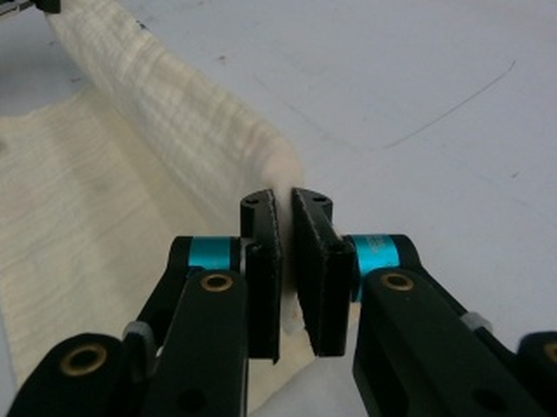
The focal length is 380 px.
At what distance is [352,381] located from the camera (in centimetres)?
15.4

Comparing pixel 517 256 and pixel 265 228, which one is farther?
pixel 517 256

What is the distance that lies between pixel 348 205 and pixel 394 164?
0.039 metres

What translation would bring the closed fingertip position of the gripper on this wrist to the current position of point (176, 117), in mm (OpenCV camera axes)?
(-46, -50, 62)

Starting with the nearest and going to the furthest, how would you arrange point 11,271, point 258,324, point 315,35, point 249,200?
point 258,324 < point 249,200 < point 11,271 < point 315,35

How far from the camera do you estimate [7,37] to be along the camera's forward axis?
40.9cm

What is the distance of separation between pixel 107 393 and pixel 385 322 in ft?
0.143

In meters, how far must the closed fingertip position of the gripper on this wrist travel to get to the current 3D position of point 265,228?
0.026

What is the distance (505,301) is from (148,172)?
203 millimetres

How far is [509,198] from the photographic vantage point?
0.648 feet

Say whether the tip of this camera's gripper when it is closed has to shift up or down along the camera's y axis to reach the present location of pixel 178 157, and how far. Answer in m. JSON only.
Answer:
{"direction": "up", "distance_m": 0.031}

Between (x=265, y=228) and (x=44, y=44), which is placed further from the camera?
(x=44, y=44)

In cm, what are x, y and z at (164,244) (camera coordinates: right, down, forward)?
(-6.3, 2.0, 20.4)

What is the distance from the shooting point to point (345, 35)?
12.16 inches

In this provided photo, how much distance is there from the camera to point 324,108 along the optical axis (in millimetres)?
257

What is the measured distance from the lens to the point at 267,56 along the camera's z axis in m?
0.304

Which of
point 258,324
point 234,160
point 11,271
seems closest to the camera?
point 258,324

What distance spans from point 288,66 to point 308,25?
6.2 cm

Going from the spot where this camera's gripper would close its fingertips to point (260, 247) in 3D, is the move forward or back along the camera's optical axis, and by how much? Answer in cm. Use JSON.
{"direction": "back", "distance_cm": 3.3}

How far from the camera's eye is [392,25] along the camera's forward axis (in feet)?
1.013

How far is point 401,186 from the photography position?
210 millimetres

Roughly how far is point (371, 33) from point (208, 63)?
133 millimetres

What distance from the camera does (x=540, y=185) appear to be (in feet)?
0.658

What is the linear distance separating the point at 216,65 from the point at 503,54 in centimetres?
20.6

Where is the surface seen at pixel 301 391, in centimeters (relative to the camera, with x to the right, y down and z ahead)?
(0.9, 7.4, 15.3)

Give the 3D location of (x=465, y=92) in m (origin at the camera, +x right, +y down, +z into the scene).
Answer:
(0.117, -0.073, 0.249)

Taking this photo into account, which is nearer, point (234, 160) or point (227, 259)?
point (227, 259)
